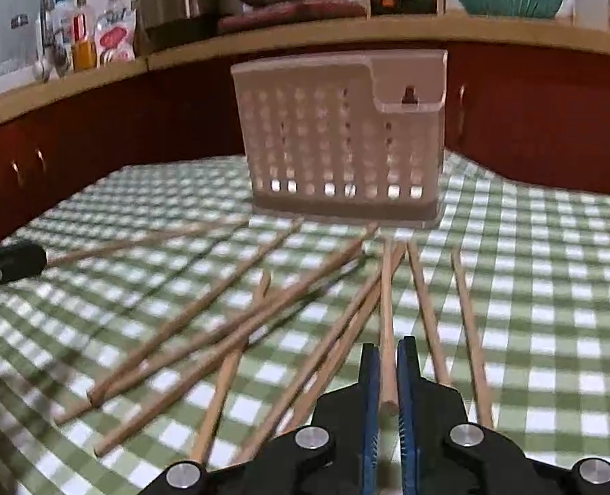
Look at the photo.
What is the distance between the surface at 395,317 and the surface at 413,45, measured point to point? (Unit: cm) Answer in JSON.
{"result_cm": 54.5}
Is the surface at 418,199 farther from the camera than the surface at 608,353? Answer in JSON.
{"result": true}
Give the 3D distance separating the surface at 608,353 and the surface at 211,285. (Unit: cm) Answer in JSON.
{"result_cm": 27.6}
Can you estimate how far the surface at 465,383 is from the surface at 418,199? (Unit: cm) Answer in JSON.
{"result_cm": 18.0}
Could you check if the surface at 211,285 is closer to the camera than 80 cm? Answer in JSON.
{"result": true}
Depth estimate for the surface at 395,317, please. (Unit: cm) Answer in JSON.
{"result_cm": 25.1}
